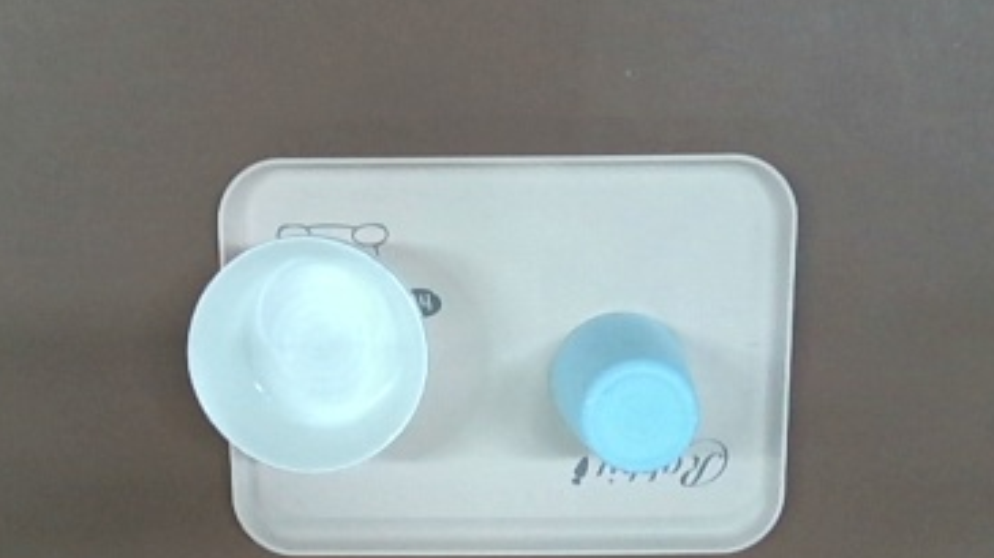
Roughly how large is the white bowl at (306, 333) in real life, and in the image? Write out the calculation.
Physical size ≈ 11.8 cm
Opposite edges: (189, 353), (426, 353)
Apparent size = 426 - 189 = 237 px
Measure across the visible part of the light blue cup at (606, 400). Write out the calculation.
Physical size ≈ 6.4 cm
Opposite edges: (562, 415), (686, 373)
Apparent size = √((686 - 562)² + (415 - 373)²) = 131 px
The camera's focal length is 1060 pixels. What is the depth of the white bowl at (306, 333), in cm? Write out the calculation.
Distance from the camera = focal length · physical size / apparent size = 1060 · 11.8 / 237 = 52.8 cm
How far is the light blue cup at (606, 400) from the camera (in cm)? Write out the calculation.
Distance from the camera = focal length · physical size / apparent size = 1060 · 6.4 / 131 = 51.8 cm
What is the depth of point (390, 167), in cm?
56.1
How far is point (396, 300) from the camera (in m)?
0.533
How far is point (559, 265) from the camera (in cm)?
56.8
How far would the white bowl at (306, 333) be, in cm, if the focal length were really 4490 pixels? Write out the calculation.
Distance from the camera = focal length · physical size / apparent size = 4490 · 11.8 / 237 = 223.6 cm
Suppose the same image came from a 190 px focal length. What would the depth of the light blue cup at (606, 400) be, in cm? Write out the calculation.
Distance from the camera = focal length · physical size / apparent size = 190 · 6.4 / 131 = 9.3 cm
